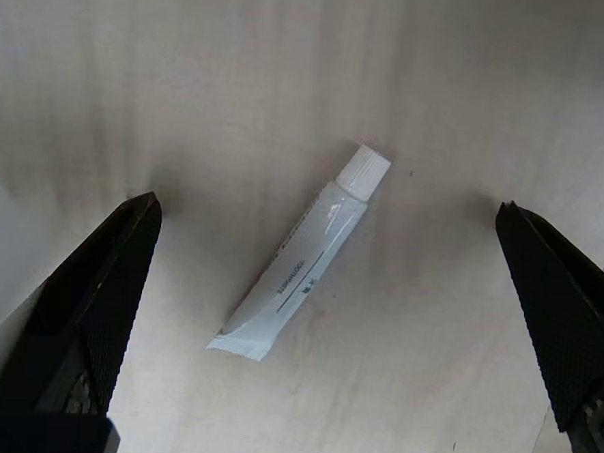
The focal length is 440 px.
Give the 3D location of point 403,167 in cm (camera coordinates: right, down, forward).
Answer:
(2.9, -1.7, 12.5)

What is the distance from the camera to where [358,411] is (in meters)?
0.15

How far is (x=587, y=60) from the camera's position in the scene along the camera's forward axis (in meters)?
0.12

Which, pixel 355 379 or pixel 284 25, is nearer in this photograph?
pixel 284 25

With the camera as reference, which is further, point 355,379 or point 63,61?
point 355,379

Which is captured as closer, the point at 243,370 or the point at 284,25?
the point at 284,25

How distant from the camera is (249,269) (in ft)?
0.44

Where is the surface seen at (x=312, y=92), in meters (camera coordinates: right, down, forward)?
(0.003, -0.036, 0.117)

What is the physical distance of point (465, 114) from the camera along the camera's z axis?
0.393 feet

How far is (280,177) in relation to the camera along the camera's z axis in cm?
12.5

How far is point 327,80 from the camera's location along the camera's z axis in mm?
116

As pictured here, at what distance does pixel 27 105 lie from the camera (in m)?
0.12

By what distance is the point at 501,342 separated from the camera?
144mm

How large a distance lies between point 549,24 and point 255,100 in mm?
78

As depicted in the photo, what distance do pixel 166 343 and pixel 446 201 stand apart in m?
0.10

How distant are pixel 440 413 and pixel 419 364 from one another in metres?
0.02

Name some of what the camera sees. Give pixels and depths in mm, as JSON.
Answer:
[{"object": "tube", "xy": [303, 255], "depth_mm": 129}]

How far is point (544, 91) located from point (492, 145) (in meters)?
0.02
